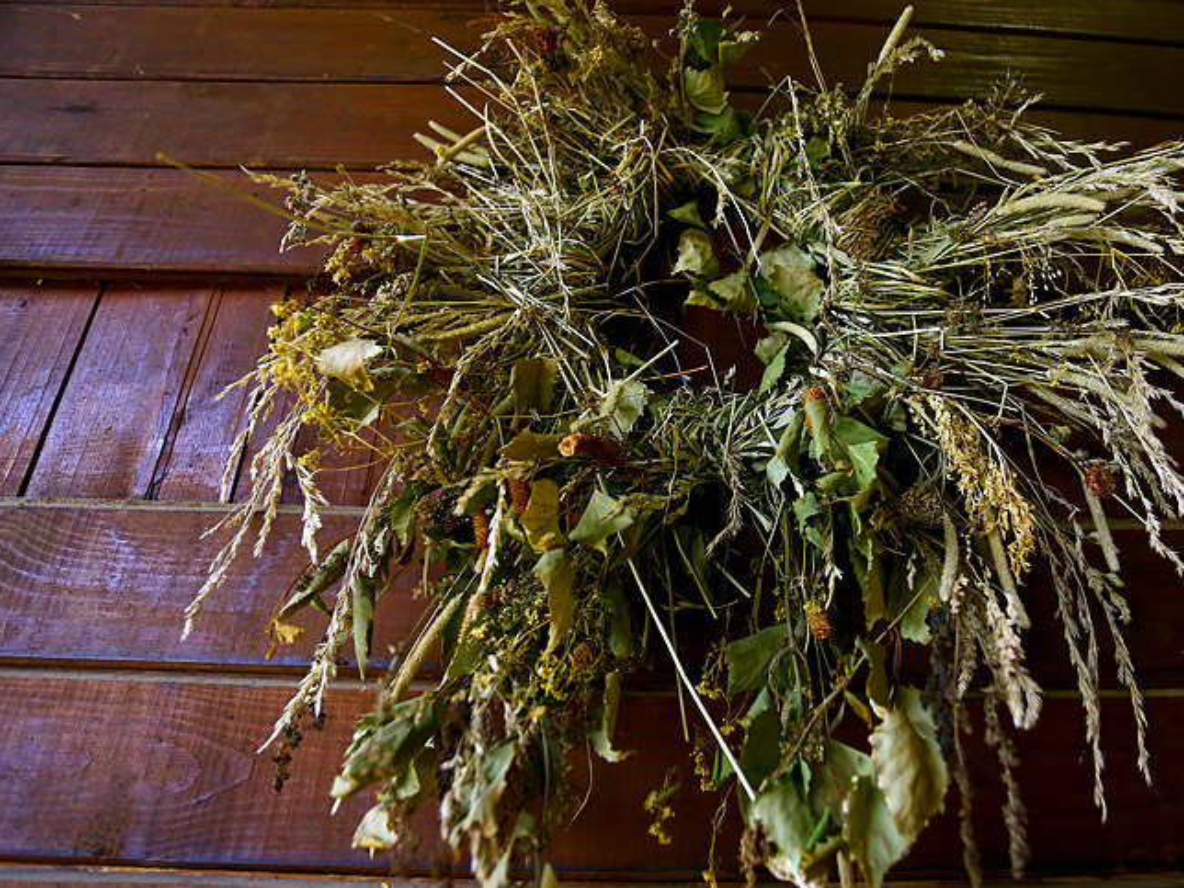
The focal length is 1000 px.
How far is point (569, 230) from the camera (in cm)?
69.1
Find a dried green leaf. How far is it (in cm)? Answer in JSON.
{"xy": [909, 763], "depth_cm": 47.8}
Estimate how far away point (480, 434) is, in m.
0.619
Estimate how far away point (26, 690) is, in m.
0.674
